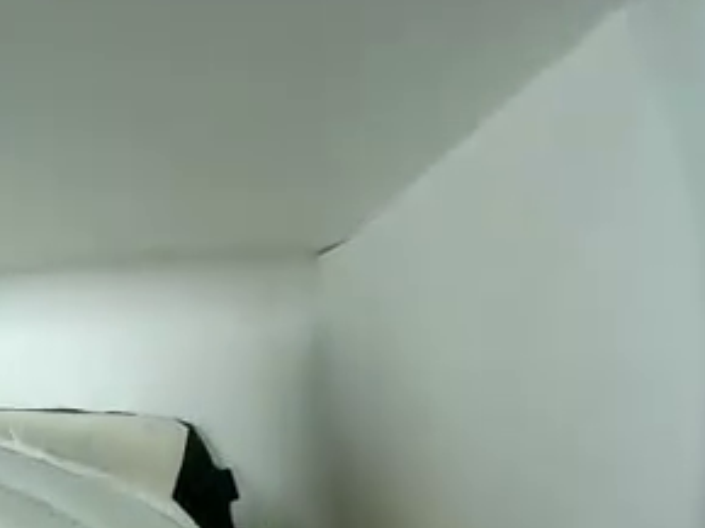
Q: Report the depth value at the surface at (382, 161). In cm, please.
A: About 9.1 centimetres.
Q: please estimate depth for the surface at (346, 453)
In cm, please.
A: About 13.7 centimetres.
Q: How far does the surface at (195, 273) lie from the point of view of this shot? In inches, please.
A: About 5.8 inches.
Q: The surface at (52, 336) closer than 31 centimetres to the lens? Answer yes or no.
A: Yes.
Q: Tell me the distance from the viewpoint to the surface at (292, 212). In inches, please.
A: About 4.5 inches.
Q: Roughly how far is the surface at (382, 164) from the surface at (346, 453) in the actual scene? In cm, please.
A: About 8.4 centimetres.
